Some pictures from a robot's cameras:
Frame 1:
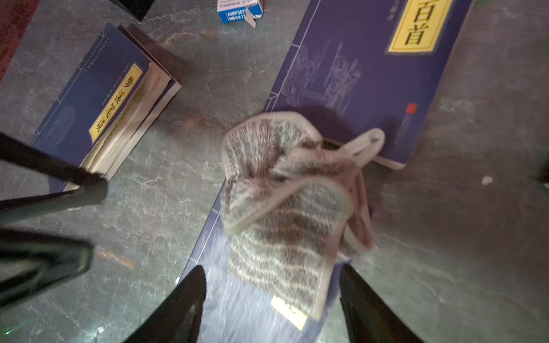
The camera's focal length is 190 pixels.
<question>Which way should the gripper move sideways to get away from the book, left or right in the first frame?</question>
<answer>Left</answer>
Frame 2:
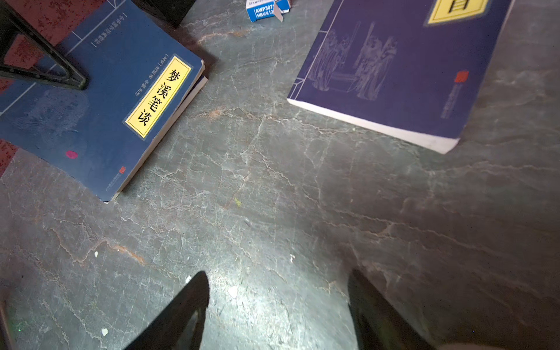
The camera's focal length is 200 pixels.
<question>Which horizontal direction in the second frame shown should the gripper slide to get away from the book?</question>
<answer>Left</answer>
